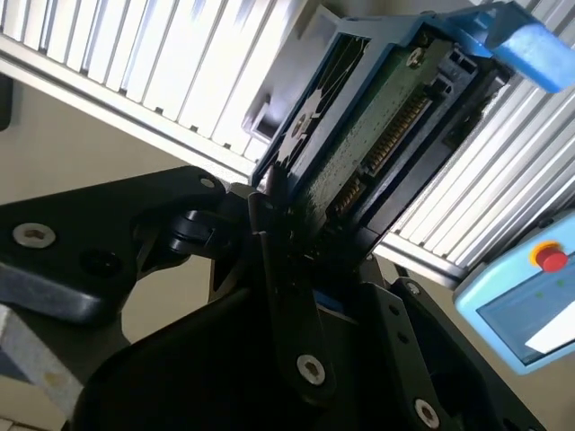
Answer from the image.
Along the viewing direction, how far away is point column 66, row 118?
Maybe 48.1 inches.
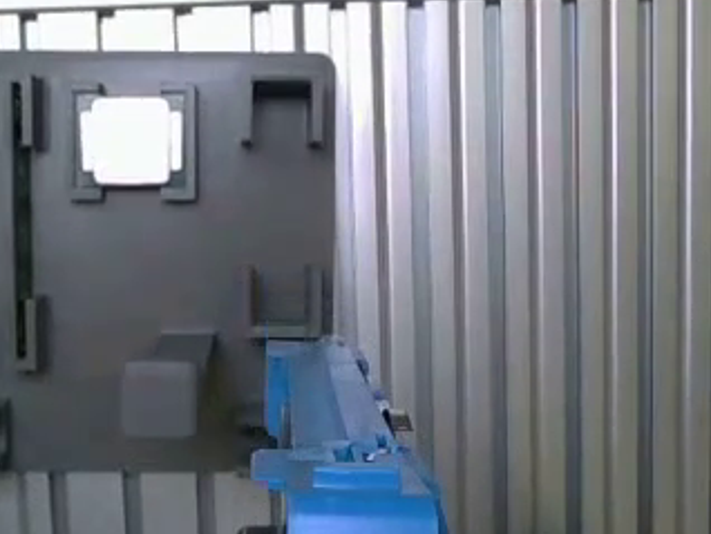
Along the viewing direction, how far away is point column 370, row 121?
Maybe 18.7 inches.
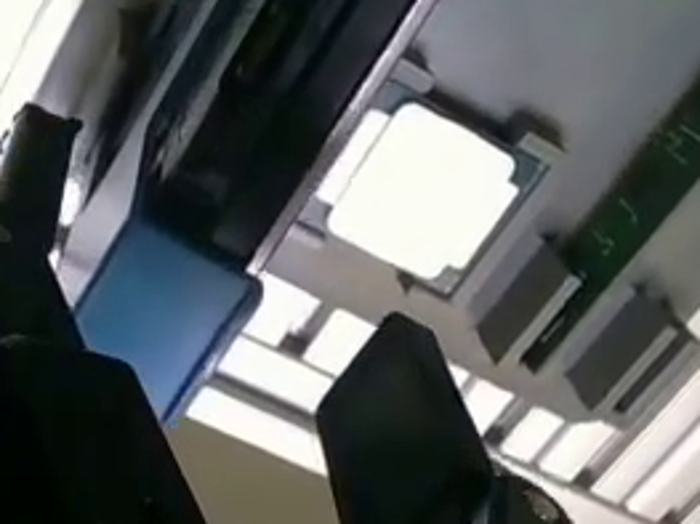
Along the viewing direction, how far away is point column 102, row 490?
Maybe 3.1 inches.
